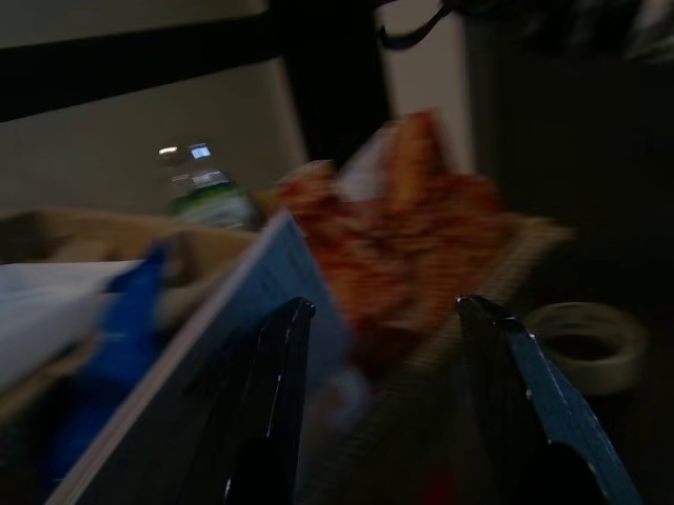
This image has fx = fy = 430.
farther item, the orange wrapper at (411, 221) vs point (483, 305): the orange wrapper at (411, 221)
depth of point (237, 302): 0.088 m
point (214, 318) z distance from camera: 0.083 m
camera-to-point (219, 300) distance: 0.085 m
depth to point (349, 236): 0.198 m
